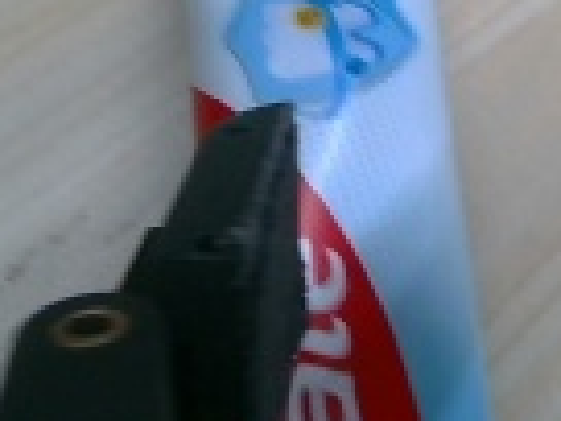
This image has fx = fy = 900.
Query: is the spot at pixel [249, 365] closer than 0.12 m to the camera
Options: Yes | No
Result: Yes
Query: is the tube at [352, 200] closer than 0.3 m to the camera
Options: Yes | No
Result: Yes
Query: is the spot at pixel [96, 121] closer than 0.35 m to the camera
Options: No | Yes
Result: Yes
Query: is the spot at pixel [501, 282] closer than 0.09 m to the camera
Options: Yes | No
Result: No
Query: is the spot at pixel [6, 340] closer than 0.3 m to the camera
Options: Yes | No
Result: Yes
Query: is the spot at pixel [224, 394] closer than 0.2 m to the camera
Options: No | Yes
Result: Yes
